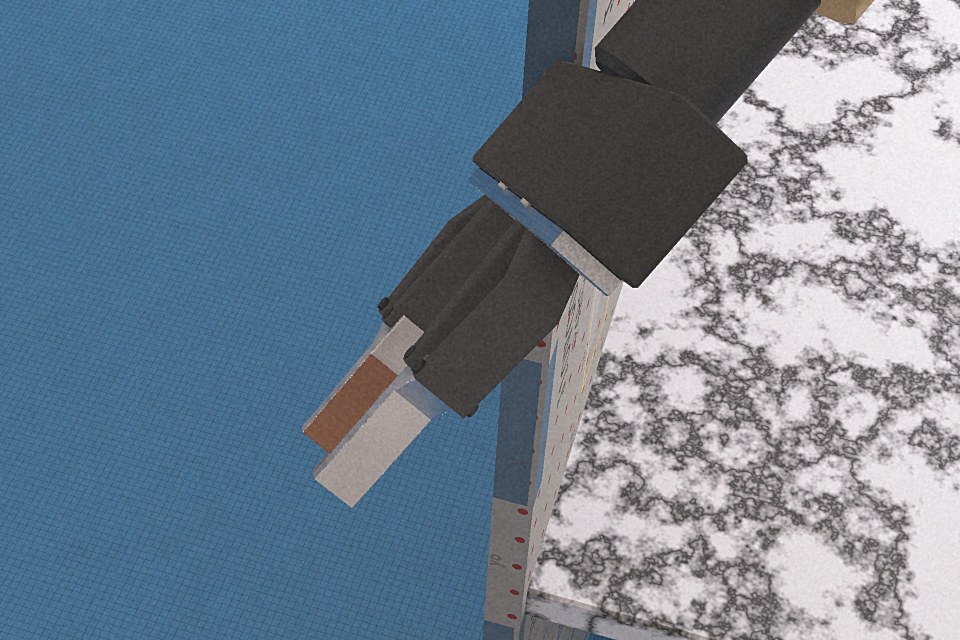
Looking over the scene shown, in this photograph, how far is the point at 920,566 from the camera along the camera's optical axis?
2.825 feet

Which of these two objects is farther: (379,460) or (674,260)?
(674,260)

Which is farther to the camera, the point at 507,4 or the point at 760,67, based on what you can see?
the point at 507,4

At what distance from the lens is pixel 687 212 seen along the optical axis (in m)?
0.41

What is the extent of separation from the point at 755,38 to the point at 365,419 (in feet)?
0.51

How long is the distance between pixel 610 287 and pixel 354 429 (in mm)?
89

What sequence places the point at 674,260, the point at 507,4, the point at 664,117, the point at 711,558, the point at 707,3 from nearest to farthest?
the point at 664,117 < the point at 707,3 < the point at 711,558 < the point at 674,260 < the point at 507,4

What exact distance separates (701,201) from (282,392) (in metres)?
1.63

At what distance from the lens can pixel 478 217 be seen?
49.1 centimetres

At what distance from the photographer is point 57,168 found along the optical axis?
2.23 metres

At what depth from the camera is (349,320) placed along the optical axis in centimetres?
208.1

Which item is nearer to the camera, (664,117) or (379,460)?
(664,117)

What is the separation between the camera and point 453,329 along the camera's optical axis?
1.473 ft

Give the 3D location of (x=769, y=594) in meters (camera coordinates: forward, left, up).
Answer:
(0.847, -0.154, -0.146)

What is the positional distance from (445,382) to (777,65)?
2.400 ft

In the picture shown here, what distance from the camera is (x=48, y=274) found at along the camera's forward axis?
211.3cm

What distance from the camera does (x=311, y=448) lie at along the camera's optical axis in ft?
6.42

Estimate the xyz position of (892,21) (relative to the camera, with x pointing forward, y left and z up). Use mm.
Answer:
(1138, -295, 213)

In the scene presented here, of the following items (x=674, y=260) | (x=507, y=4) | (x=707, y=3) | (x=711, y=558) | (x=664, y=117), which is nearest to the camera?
(x=664, y=117)

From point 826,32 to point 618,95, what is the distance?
72.8 cm

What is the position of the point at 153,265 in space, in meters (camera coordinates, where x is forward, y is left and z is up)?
(2.129, 0.437, 0.073)

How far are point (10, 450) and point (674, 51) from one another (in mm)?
1632

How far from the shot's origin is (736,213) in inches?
40.05
